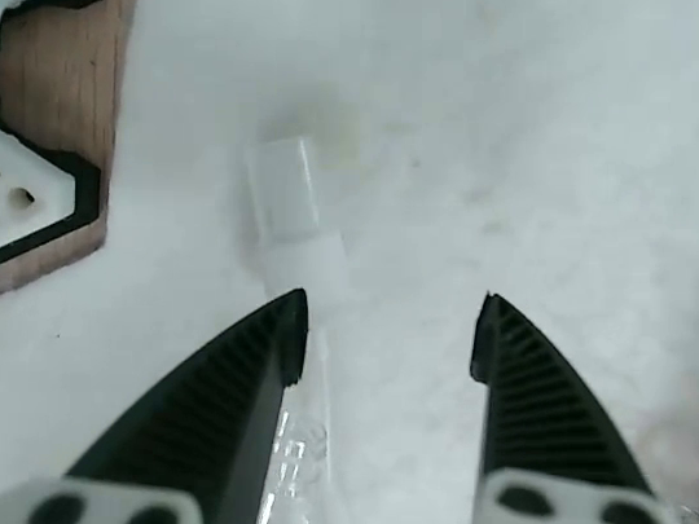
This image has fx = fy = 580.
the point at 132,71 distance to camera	15.8 centimeters.
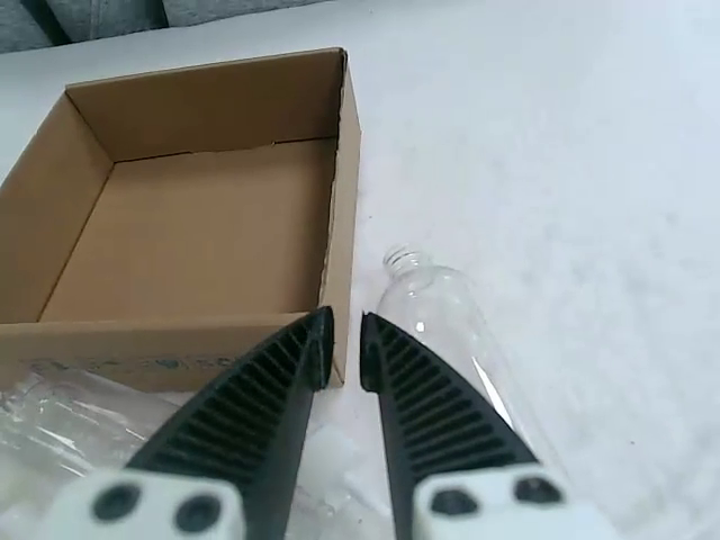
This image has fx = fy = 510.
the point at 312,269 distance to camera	27.3 centimeters.
